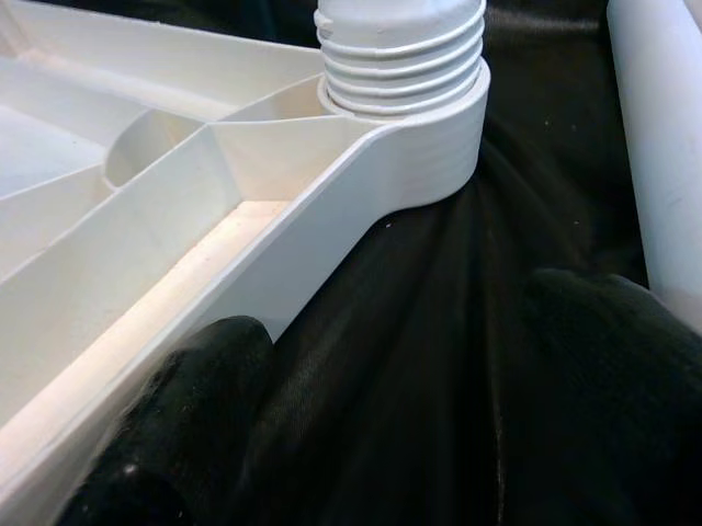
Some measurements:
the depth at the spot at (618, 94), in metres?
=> 0.221 m
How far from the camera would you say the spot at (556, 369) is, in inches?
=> 3.4 in
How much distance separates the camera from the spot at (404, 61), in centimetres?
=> 12.8 cm
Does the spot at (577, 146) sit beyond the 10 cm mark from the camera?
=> yes
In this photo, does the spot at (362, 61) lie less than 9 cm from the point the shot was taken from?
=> no
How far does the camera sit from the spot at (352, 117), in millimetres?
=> 146 mm
